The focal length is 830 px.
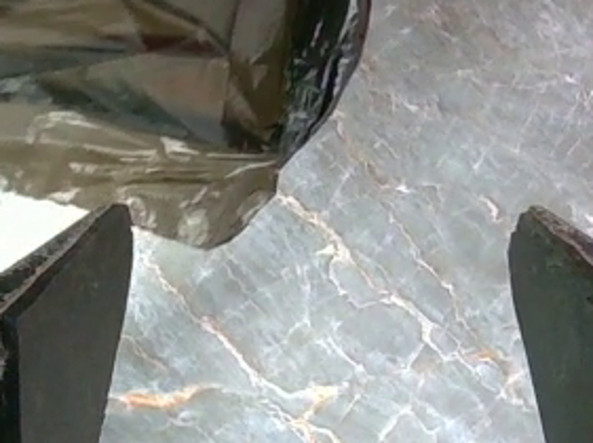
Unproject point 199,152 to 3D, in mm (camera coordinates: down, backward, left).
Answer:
(-14, -170, 20)

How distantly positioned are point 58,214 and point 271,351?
0.391 ft

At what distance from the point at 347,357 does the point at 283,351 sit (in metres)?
0.031

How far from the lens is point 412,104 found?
0.369 m

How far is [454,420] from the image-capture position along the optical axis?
0.421 metres

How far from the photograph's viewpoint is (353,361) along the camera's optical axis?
410 mm

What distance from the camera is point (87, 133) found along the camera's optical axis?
6.27 inches

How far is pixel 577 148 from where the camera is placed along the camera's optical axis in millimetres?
377

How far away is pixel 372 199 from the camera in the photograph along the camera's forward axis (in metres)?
0.383

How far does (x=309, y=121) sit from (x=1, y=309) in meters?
0.095

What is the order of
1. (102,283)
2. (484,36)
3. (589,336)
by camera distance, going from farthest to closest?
1. (484,36)
2. (102,283)
3. (589,336)

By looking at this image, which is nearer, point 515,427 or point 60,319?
point 60,319

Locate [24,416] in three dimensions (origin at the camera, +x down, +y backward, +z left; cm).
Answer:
(2.3, -10.2, 3.2)

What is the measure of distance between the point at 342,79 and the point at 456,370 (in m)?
0.264

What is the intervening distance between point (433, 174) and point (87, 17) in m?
0.274

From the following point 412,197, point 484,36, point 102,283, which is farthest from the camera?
point 412,197

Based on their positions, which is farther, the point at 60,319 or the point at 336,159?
the point at 336,159

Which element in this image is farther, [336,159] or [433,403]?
[433,403]

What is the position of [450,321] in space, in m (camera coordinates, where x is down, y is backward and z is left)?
(0.048, -0.404, -0.075)

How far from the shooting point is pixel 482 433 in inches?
16.68

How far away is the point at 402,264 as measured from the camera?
394 millimetres

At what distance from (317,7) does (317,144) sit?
20.5 centimetres

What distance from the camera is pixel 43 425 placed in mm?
109
